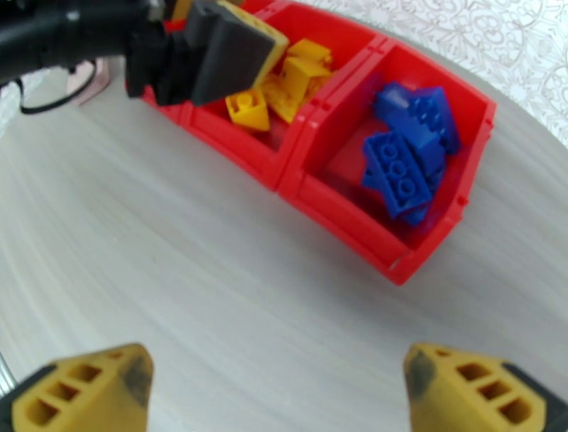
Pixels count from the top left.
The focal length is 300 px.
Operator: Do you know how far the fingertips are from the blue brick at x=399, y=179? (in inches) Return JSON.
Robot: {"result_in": 6.7}
